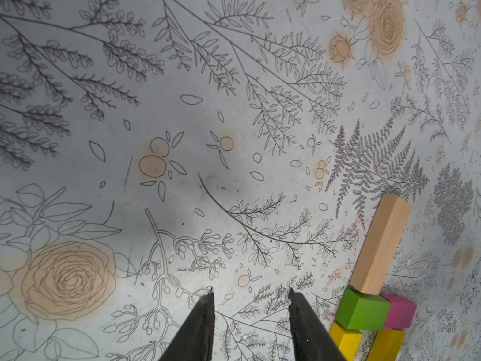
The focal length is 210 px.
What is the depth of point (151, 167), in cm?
10.7
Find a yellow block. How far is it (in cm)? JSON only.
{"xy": [389, 340], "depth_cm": 23.4}
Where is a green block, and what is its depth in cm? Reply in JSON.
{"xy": [362, 311], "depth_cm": 19.1}
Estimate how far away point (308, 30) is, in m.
0.133
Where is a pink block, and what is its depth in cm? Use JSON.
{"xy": [403, 308], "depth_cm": 23.0}
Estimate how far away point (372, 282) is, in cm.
19.2
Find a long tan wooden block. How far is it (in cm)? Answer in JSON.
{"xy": [391, 217], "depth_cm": 18.6}
